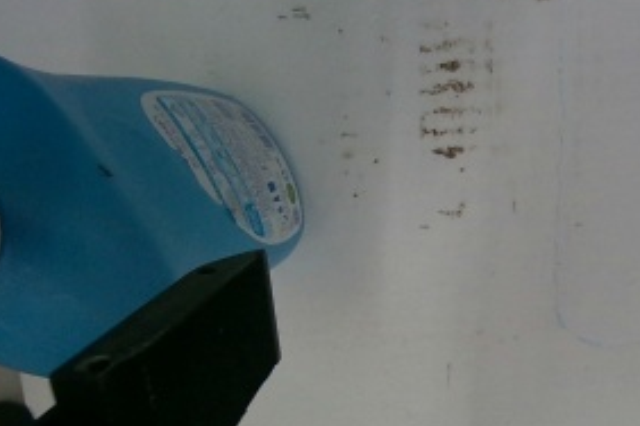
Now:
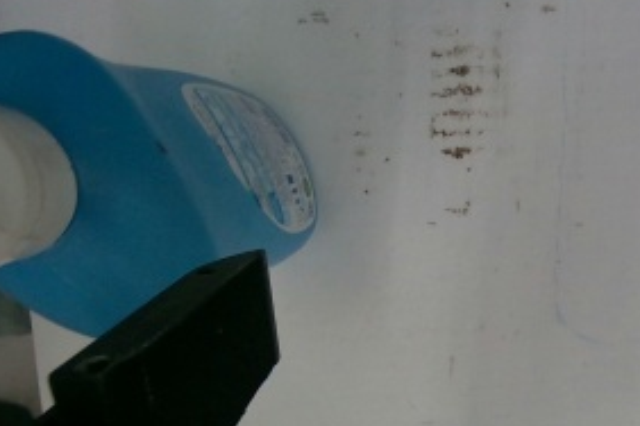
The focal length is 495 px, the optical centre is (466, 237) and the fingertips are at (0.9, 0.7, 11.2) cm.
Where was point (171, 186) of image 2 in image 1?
[119, 212]
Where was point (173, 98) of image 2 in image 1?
[129, 111]
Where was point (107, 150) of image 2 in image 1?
[38, 178]
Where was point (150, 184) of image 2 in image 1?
[95, 212]
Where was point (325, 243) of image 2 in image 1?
[314, 250]
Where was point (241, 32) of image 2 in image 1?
[218, 31]
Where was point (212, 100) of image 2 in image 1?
[179, 108]
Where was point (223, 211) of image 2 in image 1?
[186, 232]
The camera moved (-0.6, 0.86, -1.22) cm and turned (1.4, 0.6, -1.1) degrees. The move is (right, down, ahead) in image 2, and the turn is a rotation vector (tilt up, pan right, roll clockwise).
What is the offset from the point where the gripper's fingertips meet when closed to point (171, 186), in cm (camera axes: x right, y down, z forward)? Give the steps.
Match in image 1: (119, 212)
Lens distortion: small
With the camera's turn undone = (119, 212) rotated by (-1.4, -0.6, 1.1) degrees = (112, 217)
Shift in x = 112 - 171 = -59 px
Pixels from centre = 112 - 466 = -354 px
Depth = (focal length × move right - pixels from centre × move ahead) / shift = (495 × (-0.6) - (-354) × (-1.22)) / (-59) = (-297 - 431.88) / (-59) = -728.88 / (-59) = 12.4 cm
Right of the camera = (x - centre x) × depth / focal length = (171 - 466) × 12.4 / 495 = -7.4 cm
Down from the camera = (y - centre y) × depth / focal length = (186 - 237) × 12.4 / 495 = -1.3 cm
Offset = (right, down, depth) - fingertips = (-7.4, -1.3, 12.4) - (0.9, 0.7, 11.2) = (-8.3, -2.0, 1.2) cm
Between the fingers? no
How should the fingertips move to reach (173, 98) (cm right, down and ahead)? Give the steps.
Match in image 1: (129, 111)
Lens distortion: small
With the camera's turn undone = (129, 111) rotated by (-1.4, -0.6, 1.1) degrees = (126, 116)
Shift in x = 126 - 173 = -47 px
Pixels from centre = 126 - 466 = -340 px
Depth = (focal length × move right - pixels from centre × move ahead) / shift = (495 × (-0.6) - (-340) × (-1.22)) / (-47) = (-297 - 414.8) / (-47) = -711.8 / (-47) = 15.1 cm
Right of the camera = (x - centre x) × depth / focal length = (173 - 466) × 15.1 / 495 = -8.9 cm
Down from the camera = (y - centre y) × depth / focal length = (98 - 237) × 15.1 / 495 = -4.2 cm
Offset = (right, down, depth) - fingertips = (-8.9, -4.2, 15.1) - (0.9, 0.7, 11.2) = (-9.8, -4.9, 3.9) cm
Between the fingers? no
